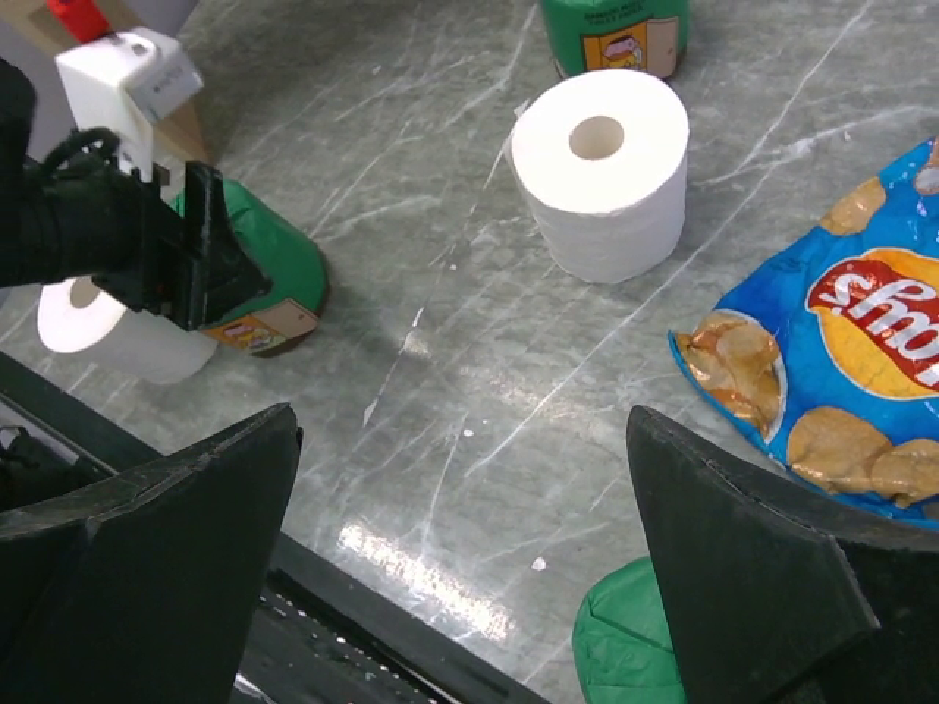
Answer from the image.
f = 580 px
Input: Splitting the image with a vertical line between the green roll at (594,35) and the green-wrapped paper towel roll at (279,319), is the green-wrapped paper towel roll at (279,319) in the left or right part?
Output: left
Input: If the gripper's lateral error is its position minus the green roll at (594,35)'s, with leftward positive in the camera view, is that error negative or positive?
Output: positive
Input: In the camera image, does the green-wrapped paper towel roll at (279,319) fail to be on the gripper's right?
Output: yes
